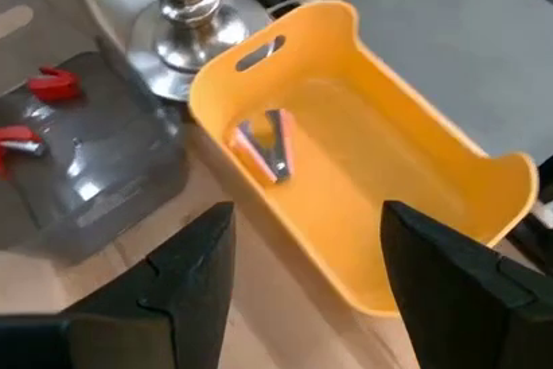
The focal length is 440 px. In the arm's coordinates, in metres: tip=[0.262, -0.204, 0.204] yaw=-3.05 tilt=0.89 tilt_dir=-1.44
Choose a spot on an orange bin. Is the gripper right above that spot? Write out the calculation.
Orange bin: pixel (380, 150)
Going straight down, the gripper lands at: (305, 332)
Offset right in the picture ≈ 0.063 m
Offset up in the picture ≈ 0.134 m
Picture right, in the arm's axes = (cos(yaw), sin(yaw)) = (cos(-3.05), sin(-3.05)) = (-0.996, -0.091)
Picture up, in the arm's axes = (-sin(yaw), cos(yaw)) = (0.091, -0.996)
Move = offset right * picture right + offset up * picture up = 0.063 * (-0.996, -0.091) + 0.134 * (0.091, -0.996) = (-0.051, -0.139) m
Target = tip + move = (0.262, -0.204) + (-0.051, -0.139) = (0.211, -0.343) m
Distance to move = sqrt((-0.051)^2 + (-0.139)^2) = 0.148 m
Lined up (within 0.02 m)? 0.148 >= 0.02, so no
